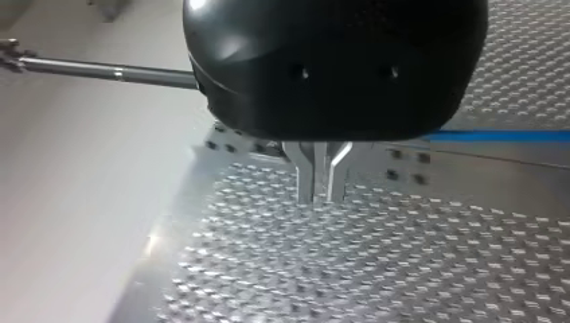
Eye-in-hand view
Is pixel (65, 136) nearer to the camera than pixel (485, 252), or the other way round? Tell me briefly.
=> Pretty sure it's pixel (485, 252).
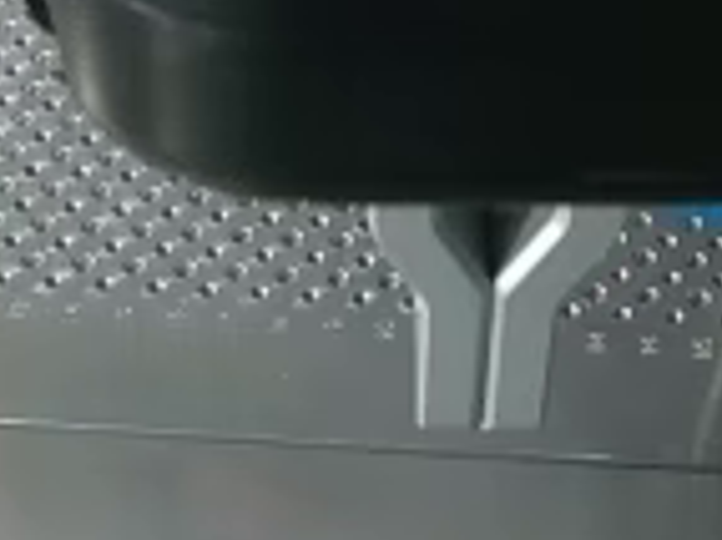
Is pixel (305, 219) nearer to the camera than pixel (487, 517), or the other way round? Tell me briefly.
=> Pretty sure it's pixel (487, 517).
